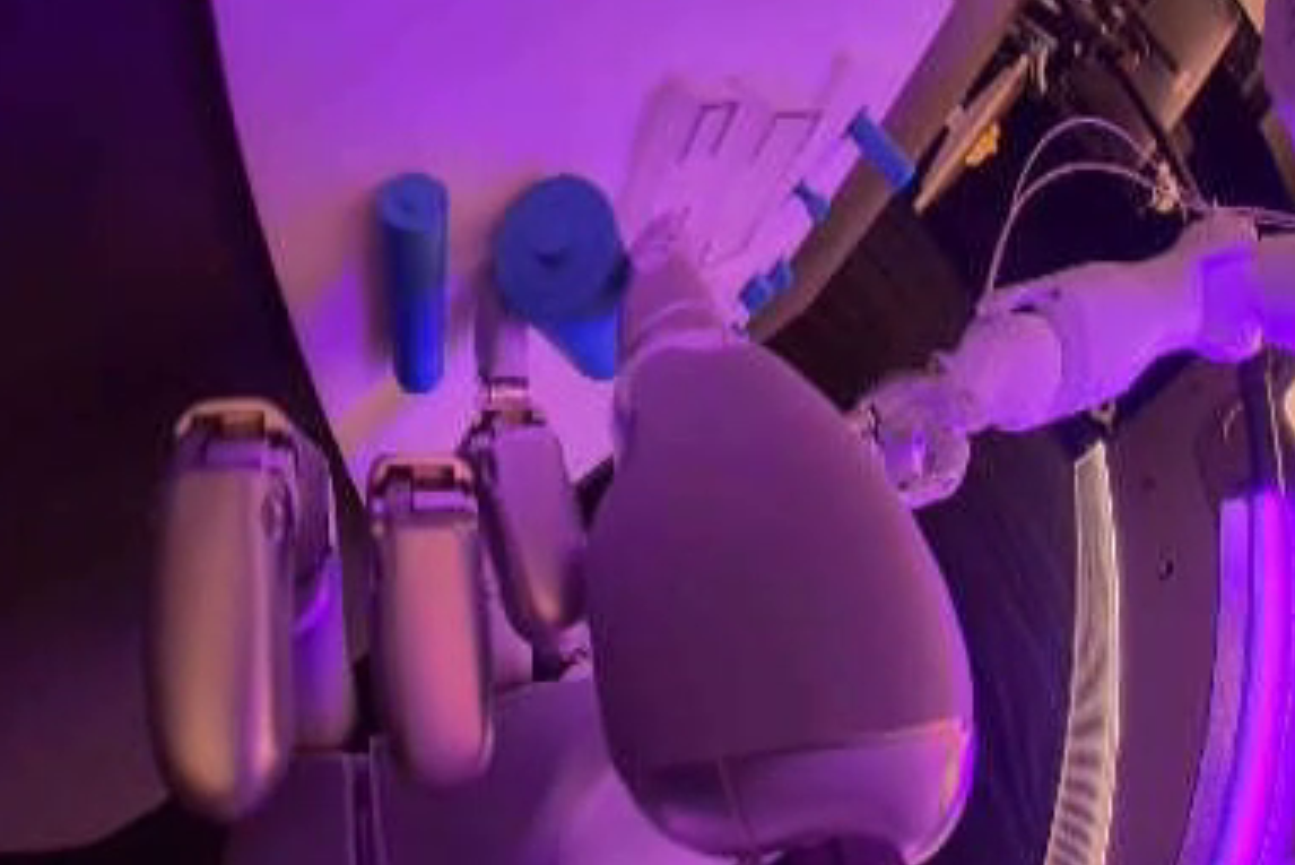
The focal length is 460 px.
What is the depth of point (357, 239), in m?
0.089
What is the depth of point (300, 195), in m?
0.072
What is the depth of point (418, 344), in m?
0.105
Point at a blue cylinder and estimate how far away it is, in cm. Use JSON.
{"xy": [411, 276], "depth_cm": 8.9}
